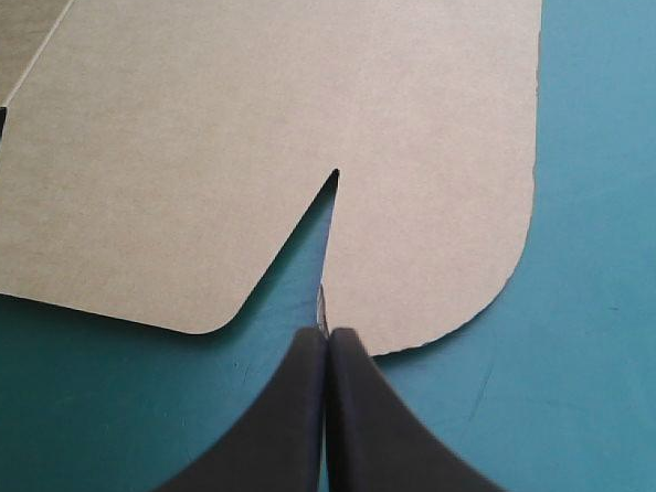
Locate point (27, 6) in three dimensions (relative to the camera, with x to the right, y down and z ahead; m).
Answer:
(-0.185, -0.148, 0.330)

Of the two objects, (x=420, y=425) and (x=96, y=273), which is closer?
(x=420, y=425)

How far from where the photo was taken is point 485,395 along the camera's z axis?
9.47 inches

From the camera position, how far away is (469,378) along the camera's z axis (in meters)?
0.243

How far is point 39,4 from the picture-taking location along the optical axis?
1.083ft

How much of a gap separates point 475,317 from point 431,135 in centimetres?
10.3

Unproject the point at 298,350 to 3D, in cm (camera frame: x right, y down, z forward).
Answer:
(-0.6, 2.0, 10.6)

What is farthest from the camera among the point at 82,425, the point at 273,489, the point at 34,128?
the point at 34,128

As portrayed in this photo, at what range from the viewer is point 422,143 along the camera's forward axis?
11.56 inches

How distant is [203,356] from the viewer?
243 mm

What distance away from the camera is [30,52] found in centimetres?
31.4

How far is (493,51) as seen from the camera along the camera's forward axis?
32.5cm

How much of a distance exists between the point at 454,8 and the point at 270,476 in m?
0.336

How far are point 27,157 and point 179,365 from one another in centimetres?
14.2

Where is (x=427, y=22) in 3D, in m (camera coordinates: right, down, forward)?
(0.062, -0.138, 0.334)

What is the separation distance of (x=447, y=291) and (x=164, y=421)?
5.43 inches

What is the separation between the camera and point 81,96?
11.78 inches

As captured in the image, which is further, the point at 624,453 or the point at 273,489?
the point at 624,453

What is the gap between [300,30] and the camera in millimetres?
324

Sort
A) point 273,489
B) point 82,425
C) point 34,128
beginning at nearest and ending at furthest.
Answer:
point 273,489
point 82,425
point 34,128

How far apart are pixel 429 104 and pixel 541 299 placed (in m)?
0.122

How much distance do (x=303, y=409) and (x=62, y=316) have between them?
0.662ft
